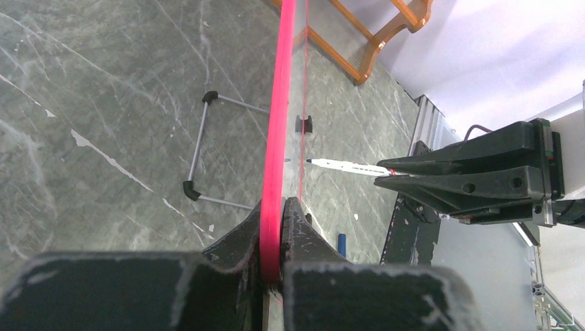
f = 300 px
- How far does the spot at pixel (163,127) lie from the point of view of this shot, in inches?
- Estimated at 13.9 inches.
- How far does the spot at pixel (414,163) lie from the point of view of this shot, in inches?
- Estimated at 10.5 inches.
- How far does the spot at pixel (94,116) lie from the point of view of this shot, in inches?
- Estimated at 12.3 inches.
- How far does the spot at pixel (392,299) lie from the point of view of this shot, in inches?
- Estimated at 1.2 inches.
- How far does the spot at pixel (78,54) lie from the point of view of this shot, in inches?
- Estimated at 12.8 inches.
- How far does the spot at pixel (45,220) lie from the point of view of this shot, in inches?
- Estimated at 10.3 inches.
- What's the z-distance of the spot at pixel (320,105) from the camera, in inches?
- 21.1 inches or so.
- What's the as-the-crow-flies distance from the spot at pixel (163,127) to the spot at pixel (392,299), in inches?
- It's about 14.4 inches.
